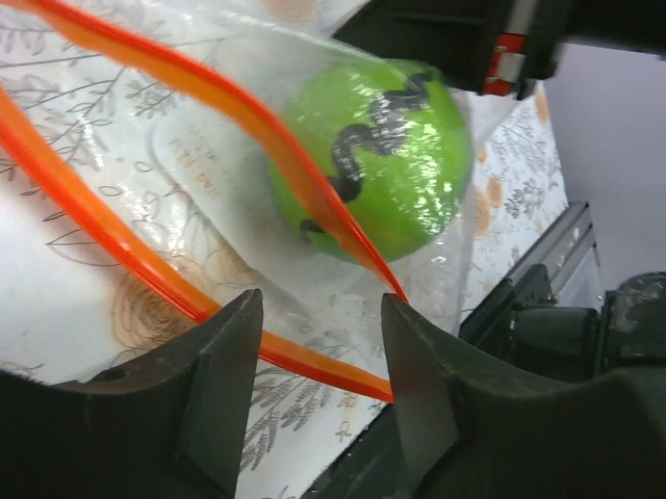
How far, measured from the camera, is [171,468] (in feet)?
0.226

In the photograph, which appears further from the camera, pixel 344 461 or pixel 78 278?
pixel 344 461

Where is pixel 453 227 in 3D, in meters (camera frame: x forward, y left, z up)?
(0.302, -0.095, 0.019)

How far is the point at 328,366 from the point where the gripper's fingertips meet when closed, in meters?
0.046

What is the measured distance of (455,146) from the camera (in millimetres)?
154

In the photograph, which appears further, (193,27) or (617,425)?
(193,27)

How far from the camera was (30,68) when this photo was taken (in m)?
0.129

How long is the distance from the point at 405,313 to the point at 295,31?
16.2 centimetres

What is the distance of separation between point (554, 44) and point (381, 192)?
0.239 feet

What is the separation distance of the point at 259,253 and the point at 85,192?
0.242 ft

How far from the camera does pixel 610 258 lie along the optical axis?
1.760 feet

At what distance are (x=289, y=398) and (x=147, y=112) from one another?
0.135 meters

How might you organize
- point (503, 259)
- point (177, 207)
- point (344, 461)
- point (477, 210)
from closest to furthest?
point (177, 207) < point (344, 461) < point (477, 210) < point (503, 259)

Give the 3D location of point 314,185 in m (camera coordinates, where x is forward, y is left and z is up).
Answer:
(0.143, 0.003, 0.024)

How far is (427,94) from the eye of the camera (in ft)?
0.496

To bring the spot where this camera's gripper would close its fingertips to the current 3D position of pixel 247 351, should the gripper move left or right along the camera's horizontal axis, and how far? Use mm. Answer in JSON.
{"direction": "left", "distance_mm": 23}

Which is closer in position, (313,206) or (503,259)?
(313,206)

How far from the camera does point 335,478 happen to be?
0.205m

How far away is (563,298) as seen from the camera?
45.5 centimetres

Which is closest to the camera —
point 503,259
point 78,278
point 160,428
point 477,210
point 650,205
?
point 160,428

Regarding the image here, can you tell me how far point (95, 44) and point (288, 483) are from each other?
0.190 m

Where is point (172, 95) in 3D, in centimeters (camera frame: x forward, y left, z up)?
(16.1, 6.0, 6.3)

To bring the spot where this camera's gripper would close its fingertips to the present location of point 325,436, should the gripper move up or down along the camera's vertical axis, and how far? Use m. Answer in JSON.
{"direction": "down", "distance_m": 0.073}

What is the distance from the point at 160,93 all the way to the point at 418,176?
0.104m

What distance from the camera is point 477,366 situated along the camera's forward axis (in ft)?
0.267

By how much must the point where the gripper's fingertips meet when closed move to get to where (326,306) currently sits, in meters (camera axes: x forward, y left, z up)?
(0.059, -0.002, -0.009)

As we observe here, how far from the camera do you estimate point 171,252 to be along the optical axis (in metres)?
0.156
